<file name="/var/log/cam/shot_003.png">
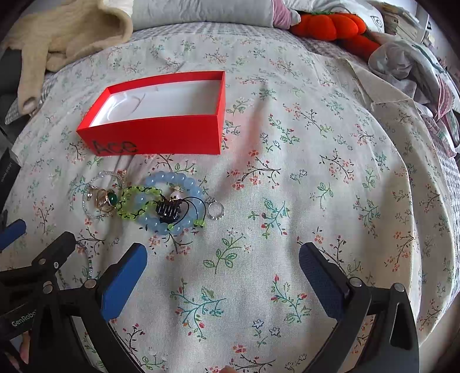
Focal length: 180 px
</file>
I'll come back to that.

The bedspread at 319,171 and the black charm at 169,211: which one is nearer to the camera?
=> Going with the black charm.
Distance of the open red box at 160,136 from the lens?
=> Estimated at 6.9 inches.
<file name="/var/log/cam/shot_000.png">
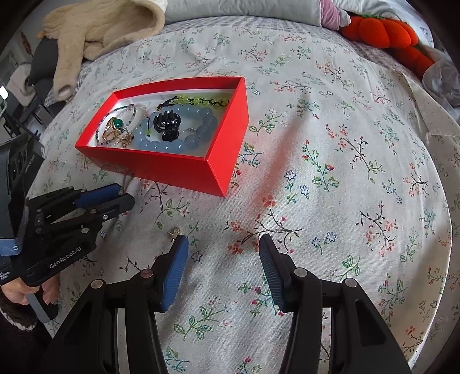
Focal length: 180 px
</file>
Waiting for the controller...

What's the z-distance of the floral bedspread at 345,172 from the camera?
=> Somewhere near 5.7 inches.
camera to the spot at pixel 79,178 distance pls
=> Its depth is about 7.7 inches.
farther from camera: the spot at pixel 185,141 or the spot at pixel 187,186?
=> It would be the spot at pixel 187,186.
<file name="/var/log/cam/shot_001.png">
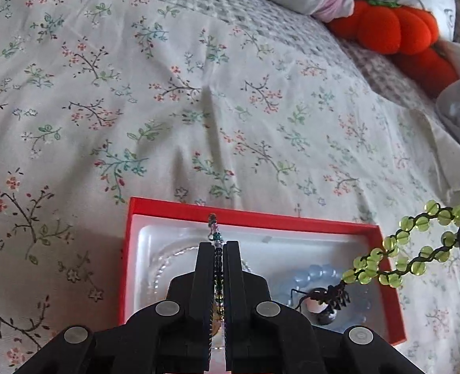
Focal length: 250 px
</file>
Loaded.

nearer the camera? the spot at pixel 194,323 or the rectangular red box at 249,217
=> Looks like the spot at pixel 194,323.
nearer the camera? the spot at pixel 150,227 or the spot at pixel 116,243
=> The spot at pixel 150,227 is the nearer one.
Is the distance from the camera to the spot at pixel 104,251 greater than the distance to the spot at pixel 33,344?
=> Yep.
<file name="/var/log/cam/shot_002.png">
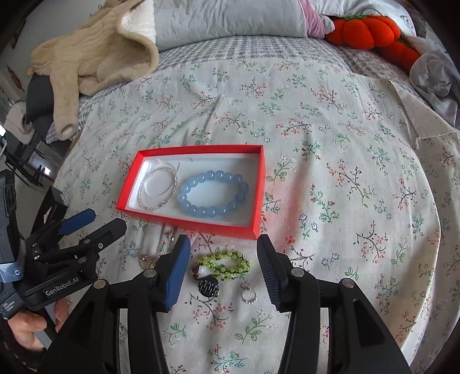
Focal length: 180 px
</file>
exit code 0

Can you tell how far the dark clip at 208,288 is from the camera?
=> I'd say 7.2 inches.
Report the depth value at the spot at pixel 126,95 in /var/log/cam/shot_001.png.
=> About 11.2 inches.
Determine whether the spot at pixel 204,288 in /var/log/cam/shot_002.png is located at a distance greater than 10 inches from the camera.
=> Nope.
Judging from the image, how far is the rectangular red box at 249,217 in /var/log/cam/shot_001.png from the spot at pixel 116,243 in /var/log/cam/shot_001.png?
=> 3.6 inches or so.
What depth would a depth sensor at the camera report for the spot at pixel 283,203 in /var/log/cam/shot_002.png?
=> The depth is 8.5 inches.
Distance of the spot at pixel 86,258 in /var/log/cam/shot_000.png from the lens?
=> It's 5.9 inches away.
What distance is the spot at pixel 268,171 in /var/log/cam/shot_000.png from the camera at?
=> Around 6.1 inches.
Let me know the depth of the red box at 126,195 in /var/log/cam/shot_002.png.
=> 8.7 inches from the camera.
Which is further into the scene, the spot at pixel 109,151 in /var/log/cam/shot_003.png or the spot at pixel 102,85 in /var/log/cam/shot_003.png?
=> The spot at pixel 102,85 in /var/log/cam/shot_003.png, I'd say.
